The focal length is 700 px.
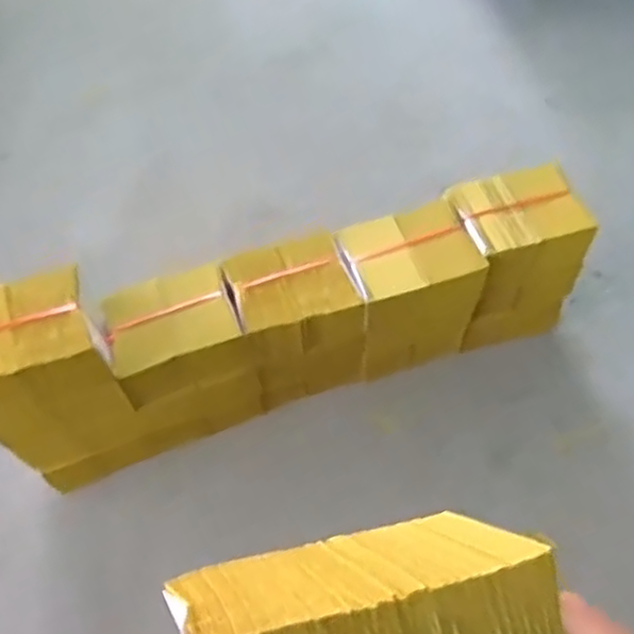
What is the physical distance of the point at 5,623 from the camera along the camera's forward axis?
47.82 inches

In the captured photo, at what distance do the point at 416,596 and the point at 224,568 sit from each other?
13.2 centimetres

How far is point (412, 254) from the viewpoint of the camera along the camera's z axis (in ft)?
3.890

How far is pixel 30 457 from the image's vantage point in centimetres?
113.1

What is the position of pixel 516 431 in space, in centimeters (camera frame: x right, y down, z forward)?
(39.6, 22.7, 140.2)

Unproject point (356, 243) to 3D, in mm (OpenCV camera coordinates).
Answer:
(67, -125, 1188)

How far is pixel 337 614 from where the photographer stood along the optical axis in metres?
0.363

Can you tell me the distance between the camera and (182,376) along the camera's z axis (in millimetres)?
1152

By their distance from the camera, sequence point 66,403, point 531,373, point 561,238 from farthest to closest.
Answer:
point 531,373
point 561,238
point 66,403

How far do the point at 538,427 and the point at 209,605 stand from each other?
1118 millimetres

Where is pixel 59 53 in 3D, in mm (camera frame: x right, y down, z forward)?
(-670, -683, 1813)

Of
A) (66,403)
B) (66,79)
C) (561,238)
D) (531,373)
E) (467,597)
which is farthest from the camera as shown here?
(66,79)

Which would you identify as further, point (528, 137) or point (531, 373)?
point (528, 137)

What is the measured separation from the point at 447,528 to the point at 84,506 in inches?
39.15

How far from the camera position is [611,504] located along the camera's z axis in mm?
1358

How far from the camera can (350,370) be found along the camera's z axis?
4.487 feet

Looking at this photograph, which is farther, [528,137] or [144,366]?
[528,137]

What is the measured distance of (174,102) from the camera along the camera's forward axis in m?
1.846

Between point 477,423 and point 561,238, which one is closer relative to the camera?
point 561,238

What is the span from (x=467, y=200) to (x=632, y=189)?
2.973ft

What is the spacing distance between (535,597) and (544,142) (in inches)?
68.19

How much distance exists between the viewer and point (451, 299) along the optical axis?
1.317 meters

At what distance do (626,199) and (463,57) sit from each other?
584 millimetres
